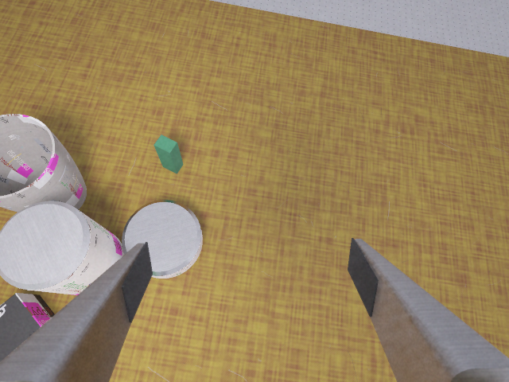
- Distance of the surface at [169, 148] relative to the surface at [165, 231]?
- Roughly 9.3 cm
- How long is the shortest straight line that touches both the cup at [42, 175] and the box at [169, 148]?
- Roughly 8.4 cm
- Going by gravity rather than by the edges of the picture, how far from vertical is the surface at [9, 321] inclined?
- Roughly 90°
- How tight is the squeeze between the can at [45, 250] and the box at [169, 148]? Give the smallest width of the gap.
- Roughly 10.2 cm
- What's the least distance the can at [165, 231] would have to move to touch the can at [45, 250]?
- Roughly 0.5 cm
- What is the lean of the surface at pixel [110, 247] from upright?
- Roughly 0°
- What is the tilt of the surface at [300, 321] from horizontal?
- Roughly 0°
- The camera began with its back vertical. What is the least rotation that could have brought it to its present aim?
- Roughly 68°
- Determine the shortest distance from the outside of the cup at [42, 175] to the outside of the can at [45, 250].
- Roughly 1.5 cm
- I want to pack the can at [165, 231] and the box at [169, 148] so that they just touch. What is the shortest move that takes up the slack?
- Roughly 4.6 cm
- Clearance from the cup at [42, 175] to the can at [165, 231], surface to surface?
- Roughly 6.3 cm
